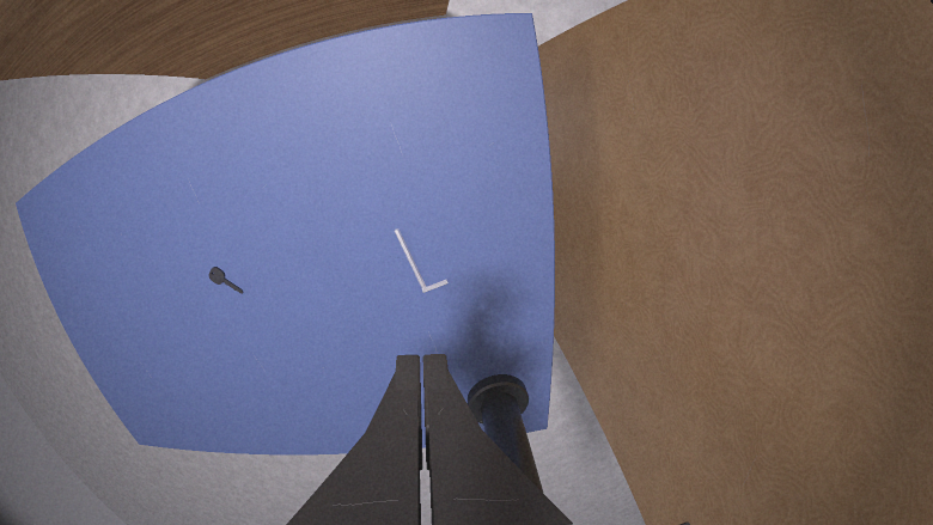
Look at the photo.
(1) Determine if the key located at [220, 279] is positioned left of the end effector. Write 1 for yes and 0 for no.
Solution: 1
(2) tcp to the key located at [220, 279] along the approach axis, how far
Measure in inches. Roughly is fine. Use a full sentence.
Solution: Moving straight along its axis, the tool tip reaches the level of the key located at [220, 279] after 11 inches.
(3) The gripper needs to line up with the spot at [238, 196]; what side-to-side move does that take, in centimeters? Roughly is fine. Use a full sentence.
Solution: Laterally, the spot at [238, 196] lies away from the gripper tips by 21 centimeters left.
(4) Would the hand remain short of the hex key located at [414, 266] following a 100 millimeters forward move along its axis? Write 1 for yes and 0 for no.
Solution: 1
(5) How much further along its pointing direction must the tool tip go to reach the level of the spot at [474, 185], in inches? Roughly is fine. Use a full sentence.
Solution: The forward offset of the spot at [474, 185] from the gripper's fingertips along the approach axis is 11 inches.
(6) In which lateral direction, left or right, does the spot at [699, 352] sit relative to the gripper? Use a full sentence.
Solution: From the hand's current position, the spot at [699, 352] is to the right.
